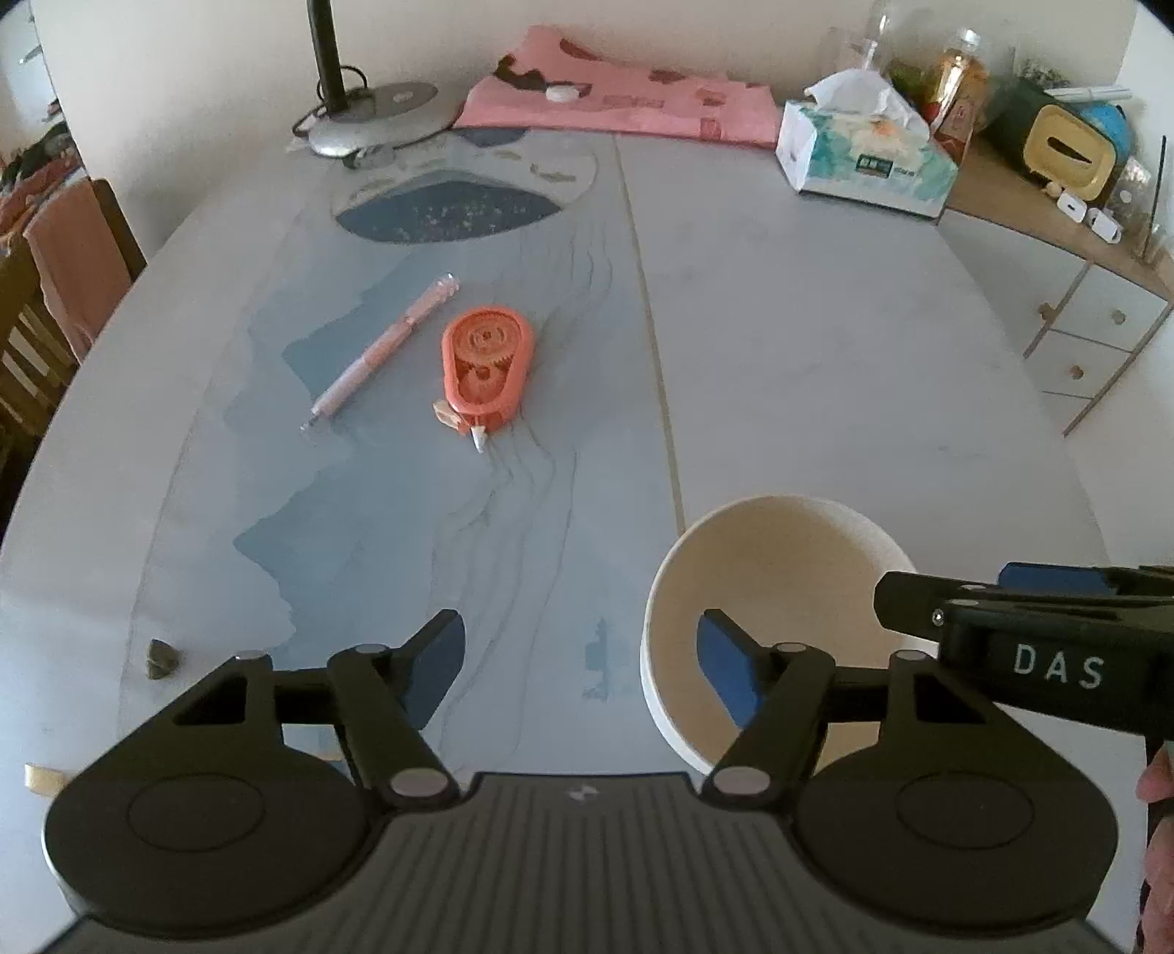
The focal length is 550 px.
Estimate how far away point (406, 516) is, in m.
0.254
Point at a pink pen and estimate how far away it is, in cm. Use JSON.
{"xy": [382, 353], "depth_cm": 30.2}
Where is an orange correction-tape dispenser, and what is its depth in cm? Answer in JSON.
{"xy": [485, 368], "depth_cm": 28.5}
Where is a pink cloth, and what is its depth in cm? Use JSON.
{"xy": [624, 96], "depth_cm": 51.2}
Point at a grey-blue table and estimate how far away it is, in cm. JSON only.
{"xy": [844, 353], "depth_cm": 31.7}
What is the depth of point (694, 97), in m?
0.506
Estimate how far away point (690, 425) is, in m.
0.284
